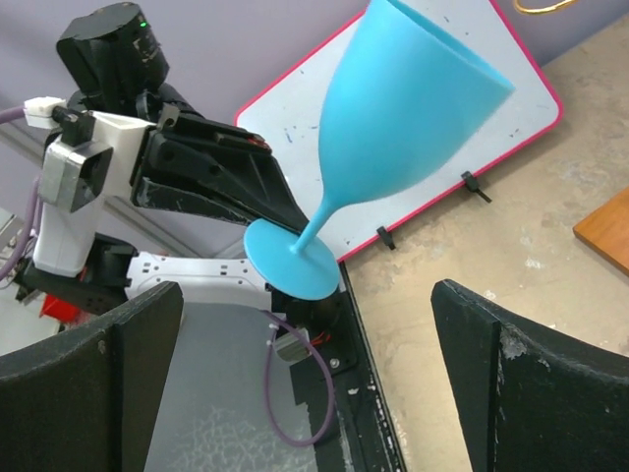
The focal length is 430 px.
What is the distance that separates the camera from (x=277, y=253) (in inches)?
11.38

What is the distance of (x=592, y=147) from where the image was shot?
591 millimetres

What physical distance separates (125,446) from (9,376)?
0.045 metres

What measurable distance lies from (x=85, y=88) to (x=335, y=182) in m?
0.238

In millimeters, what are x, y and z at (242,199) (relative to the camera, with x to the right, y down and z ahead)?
(-53, -27, 310)

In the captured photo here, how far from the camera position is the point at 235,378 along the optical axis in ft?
2.380

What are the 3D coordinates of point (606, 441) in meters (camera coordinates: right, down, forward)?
(0.044, 0.031, 0.063)

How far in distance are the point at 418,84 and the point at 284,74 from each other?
0.523m

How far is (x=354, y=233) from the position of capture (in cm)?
69.2

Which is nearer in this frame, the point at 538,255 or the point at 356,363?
the point at 538,255

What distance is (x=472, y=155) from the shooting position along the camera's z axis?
2.087 ft

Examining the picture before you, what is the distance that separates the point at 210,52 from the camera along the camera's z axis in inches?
26.04

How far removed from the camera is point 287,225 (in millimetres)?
314

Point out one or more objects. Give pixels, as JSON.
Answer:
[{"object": "glass", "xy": [397, 108]}]

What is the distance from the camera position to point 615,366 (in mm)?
73

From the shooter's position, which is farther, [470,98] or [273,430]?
[273,430]

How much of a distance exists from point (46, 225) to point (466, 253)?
1.692ft

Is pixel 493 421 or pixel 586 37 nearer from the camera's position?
pixel 493 421
